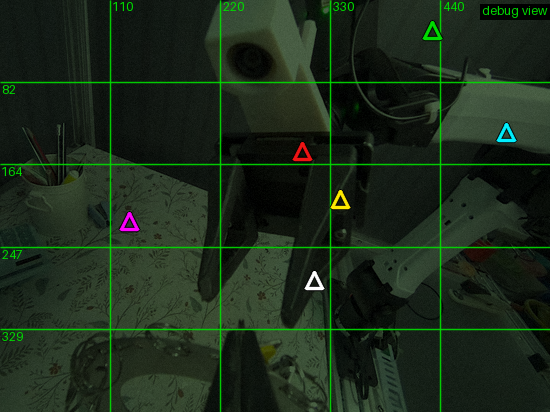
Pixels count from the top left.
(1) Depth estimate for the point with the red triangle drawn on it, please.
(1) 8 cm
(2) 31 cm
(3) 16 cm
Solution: (3) 16 cm
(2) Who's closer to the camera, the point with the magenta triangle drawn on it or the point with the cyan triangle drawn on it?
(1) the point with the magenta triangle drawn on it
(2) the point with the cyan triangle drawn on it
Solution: (2) the point with the cyan triangle drawn on it
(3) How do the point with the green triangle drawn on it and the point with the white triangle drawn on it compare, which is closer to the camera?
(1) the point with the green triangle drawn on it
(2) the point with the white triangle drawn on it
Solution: (2) the point with the white triangle drawn on it
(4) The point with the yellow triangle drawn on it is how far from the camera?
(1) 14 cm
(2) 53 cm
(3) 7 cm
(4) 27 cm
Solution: (1) 14 cm
